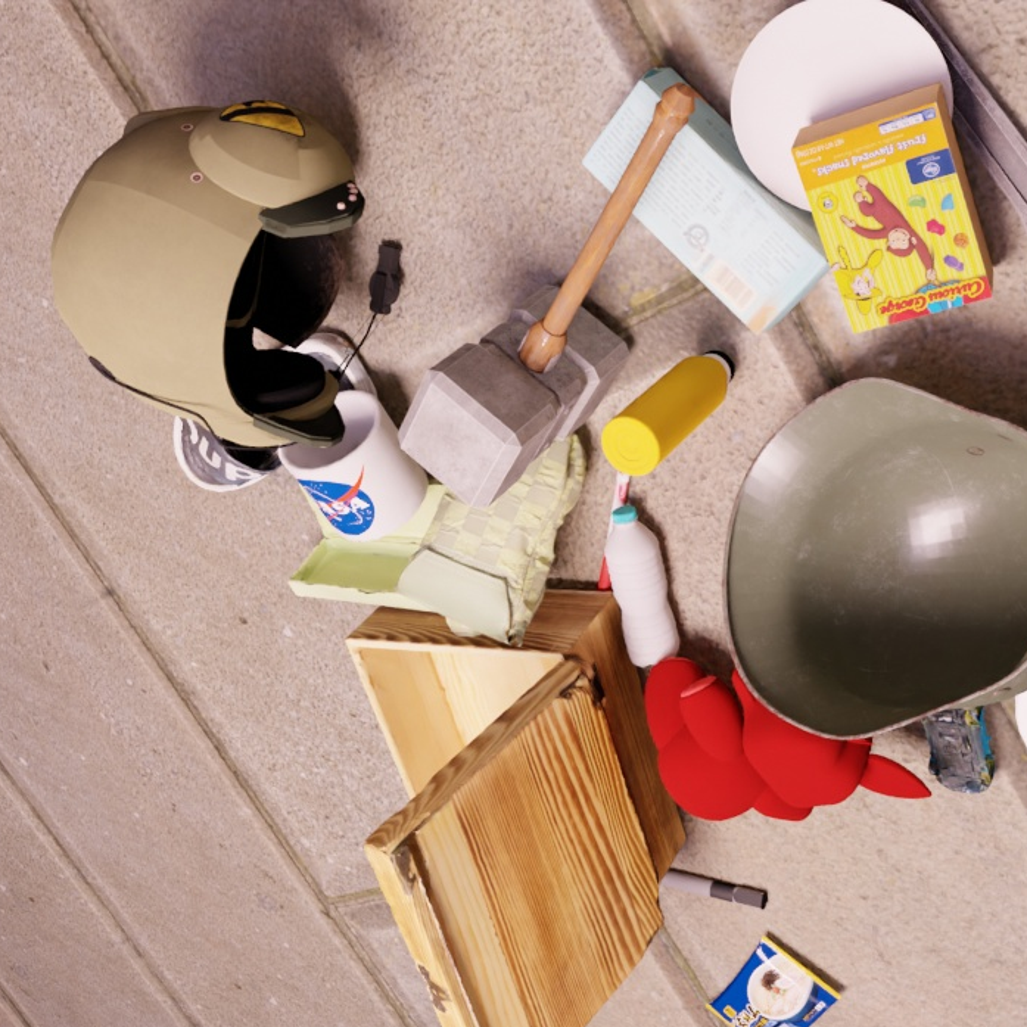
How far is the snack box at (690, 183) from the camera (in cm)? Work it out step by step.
Edges: (618, 107), (806, 295)
Actual size: about 17.7 cm
Size in the image = sqrt((806 - 618)^2 + (295 - 107)^2) = 266 px
Focal length: about 1350 px
Depth = focal length * actual size / size in the image = 1350 * 17.7 / 266 = 89.8 cm
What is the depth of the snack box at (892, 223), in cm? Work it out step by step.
Edges: (862, 107), (927, 315)
Actual size: about 13.4 cm
Size in the image = sqrt((927 - 862)^2 + (315 - 107)^2) = 218 px
Depth = focal length * actual size / size in the image = 1350 * 13.4 / 218 = 83.0 cm
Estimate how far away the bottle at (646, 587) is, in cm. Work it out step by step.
Edges: (622, 506), (657, 663)
Actual size: about 13.1 cm
Size in the image = sqrt((657 - 622)^2 + (663 - 506)^2) = 161 px
Depth = focal length * actual size / size in the image = 1350 * 13.1 / 161 = 109.8 cm
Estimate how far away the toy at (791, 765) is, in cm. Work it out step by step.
Edges: (659, 662), (927, 798)
Actual size: about 23.3 cm
Size in the image = sqrt((927 - 659)^2 + (798 - 662)^2) = 301 px
Depth = focal length * actual size / size in the image = 1350 * 23.3 / 301 = 104.5 cm
